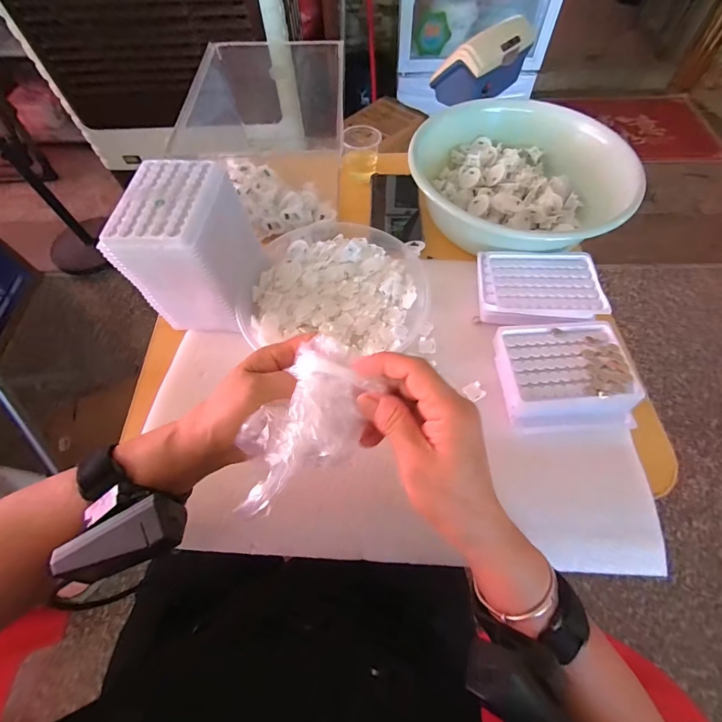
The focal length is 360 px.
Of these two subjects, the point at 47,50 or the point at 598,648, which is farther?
the point at 47,50

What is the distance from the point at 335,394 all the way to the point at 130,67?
1.256m

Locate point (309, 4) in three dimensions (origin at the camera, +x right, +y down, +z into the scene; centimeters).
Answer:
(-18.6, -127.3, 126.3)

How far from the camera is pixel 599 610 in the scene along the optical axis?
892mm

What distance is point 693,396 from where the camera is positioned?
117.1cm

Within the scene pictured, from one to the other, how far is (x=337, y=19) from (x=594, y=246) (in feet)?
5.484

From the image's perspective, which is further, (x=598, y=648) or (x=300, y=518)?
(x=300, y=518)

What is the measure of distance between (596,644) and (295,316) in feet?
1.315

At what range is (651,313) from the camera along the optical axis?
1317 mm

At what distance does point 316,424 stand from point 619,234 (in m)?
2.277

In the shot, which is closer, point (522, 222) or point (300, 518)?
point (300, 518)

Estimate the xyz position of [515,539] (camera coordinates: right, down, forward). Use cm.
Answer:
(9.9, 11.4, 23.0)

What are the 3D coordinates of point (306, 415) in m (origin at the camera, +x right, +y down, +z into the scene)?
(-0.036, 0.035, 0.235)

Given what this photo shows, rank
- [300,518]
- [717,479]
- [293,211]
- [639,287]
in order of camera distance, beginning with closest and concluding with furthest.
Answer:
[300,518]
[293,211]
[717,479]
[639,287]

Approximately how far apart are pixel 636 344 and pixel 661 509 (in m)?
0.570

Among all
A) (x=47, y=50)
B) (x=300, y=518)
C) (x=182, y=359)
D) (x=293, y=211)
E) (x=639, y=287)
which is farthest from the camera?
(x=639, y=287)

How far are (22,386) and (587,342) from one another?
1.493 m

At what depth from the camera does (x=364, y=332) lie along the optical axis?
441mm

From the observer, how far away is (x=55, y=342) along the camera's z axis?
1.273 meters

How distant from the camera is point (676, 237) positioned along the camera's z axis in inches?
64.81

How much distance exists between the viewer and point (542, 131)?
1.667ft

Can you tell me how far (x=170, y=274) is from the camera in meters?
0.385

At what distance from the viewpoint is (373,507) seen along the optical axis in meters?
0.347
